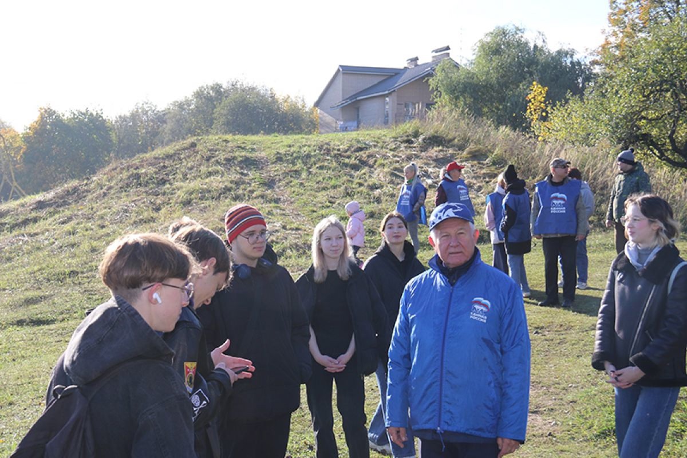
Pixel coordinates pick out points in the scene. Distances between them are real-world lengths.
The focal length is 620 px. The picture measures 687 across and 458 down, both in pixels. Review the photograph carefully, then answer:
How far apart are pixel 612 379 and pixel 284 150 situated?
2403cm

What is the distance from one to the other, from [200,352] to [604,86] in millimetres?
20972

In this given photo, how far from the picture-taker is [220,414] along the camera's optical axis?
3.86 metres

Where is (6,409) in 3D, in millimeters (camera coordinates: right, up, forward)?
(-3963, -2118, 7320)

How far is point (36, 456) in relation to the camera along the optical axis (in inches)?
76.9

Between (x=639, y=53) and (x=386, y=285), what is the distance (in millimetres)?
18098

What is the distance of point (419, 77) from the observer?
45844 millimetres

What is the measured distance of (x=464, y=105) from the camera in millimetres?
34969

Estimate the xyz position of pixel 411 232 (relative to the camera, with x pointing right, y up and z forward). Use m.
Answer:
(1.49, -0.07, 13.68)

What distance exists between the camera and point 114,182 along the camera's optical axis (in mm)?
25281

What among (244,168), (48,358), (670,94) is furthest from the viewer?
(244,168)

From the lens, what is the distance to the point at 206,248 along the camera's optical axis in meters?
3.47

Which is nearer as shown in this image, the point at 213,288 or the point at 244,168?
the point at 213,288

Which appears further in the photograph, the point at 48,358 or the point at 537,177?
the point at 537,177

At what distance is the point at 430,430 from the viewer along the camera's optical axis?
10.8 ft

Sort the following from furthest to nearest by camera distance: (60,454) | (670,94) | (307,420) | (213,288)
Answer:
(670,94) > (307,420) > (213,288) > (60,454)

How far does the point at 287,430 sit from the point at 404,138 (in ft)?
74.3

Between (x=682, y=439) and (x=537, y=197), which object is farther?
(x=537, y=197)

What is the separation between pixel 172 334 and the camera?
2.76 m

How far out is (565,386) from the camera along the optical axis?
6.73m

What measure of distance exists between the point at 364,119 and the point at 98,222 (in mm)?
33949

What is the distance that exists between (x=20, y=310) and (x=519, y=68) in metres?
31.1

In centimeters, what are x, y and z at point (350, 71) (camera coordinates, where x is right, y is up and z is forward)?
(59, 1407, 5550)
